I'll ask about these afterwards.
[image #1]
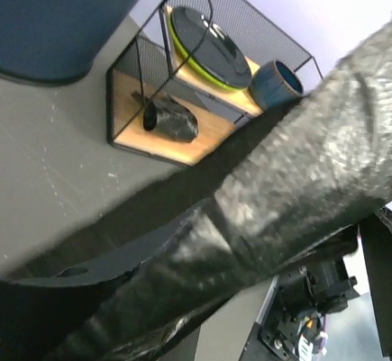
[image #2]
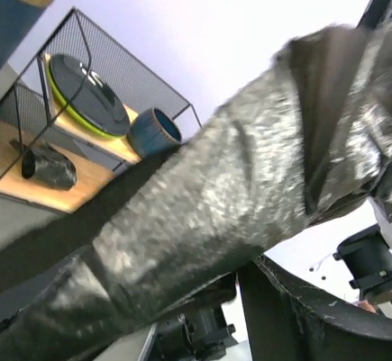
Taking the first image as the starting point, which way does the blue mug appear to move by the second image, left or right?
left
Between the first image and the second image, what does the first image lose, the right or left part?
right
